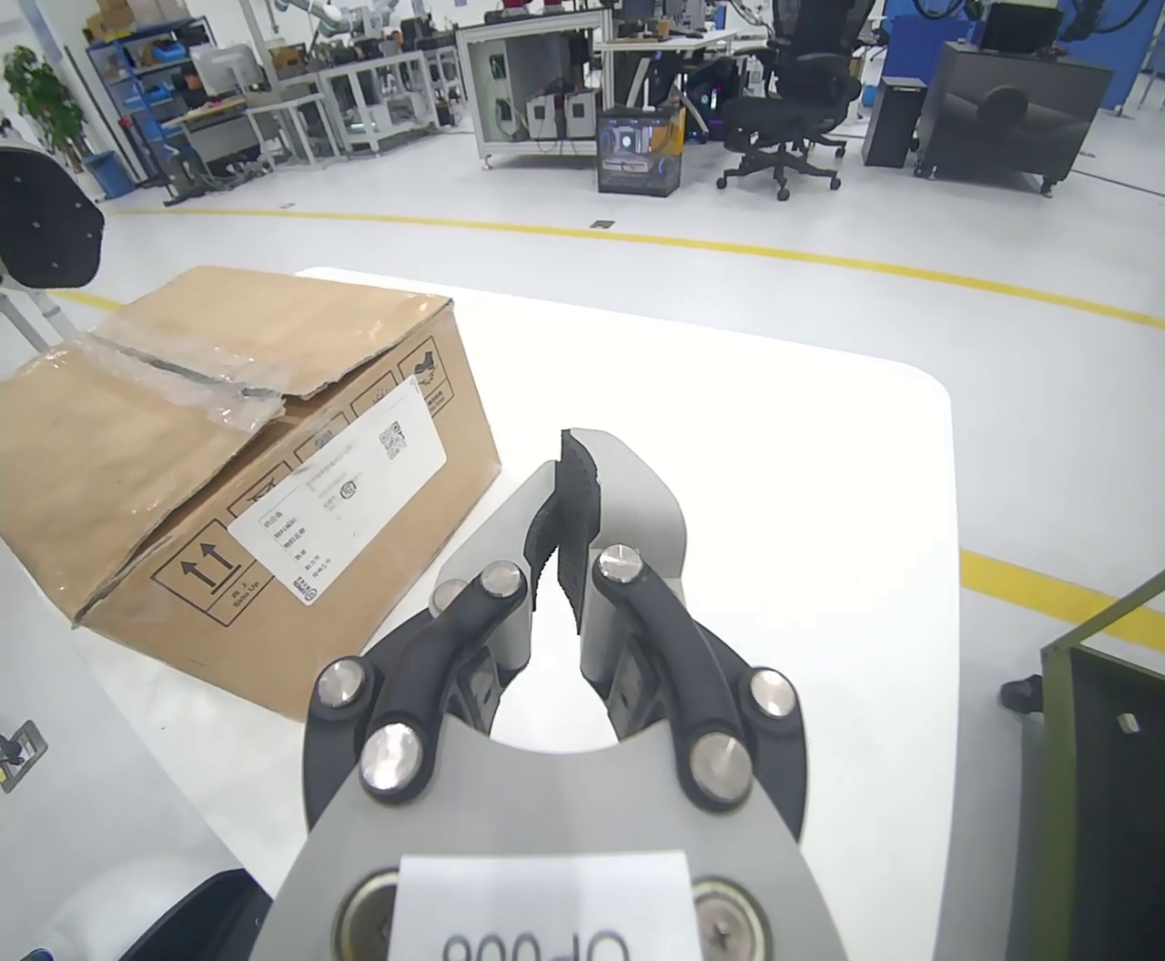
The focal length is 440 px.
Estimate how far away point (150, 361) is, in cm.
27.2
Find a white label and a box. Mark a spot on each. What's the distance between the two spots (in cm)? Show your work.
White label: at (321, 515), depth ≈ 23.7 cm
Box: at (228, 479), depth ≈ 19.4 cm
Offset in the image plane ≈ 2.8 cm
Depth offset = 23.7 − 19.4 = 4.3 cm
Total distance = √(offset in the image plane² + depth offset²) = √(2.8² + 4.3²) = 5.1 cm
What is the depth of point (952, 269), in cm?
175.1
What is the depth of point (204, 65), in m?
3.760
